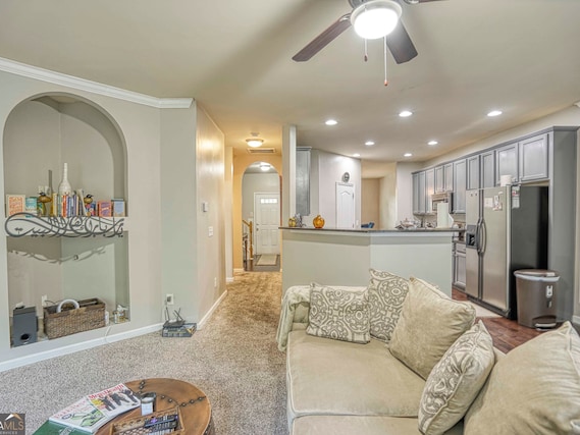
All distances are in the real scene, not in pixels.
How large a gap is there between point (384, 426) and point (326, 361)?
516 mm

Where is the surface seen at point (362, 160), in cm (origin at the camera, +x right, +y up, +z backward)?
(172, 136, -751)

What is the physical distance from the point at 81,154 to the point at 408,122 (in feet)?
13.6

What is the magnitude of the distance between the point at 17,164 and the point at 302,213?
3774mm

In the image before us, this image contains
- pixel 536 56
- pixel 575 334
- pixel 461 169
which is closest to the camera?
pixel 575 334

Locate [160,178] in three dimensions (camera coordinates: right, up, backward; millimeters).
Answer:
(-1452, 432, -3503)

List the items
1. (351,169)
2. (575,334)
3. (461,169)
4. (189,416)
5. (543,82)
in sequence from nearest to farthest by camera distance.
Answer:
(575,334) → (189,416) → (543,82) → (461,169) → (351,169)

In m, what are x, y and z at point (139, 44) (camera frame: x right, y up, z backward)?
(-1.14, 1.31, -2.36)

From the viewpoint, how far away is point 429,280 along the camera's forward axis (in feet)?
11.4

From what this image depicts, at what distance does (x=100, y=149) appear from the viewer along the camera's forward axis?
3434mm

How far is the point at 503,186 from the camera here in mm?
4037

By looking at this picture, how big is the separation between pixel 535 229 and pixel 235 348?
3.89 meters

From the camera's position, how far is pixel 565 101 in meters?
3.62

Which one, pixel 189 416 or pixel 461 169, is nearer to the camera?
pixel 189 416

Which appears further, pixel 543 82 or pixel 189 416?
pixel 543 82

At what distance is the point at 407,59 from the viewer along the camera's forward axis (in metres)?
1.96

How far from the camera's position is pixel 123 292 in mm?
3485

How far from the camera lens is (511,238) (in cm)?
395

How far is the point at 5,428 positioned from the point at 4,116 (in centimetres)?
235

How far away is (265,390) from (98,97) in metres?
3.13

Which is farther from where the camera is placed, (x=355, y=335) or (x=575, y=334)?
(x=355, y=335)

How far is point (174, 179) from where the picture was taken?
3512 millimetres

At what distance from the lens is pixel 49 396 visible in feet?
7.21
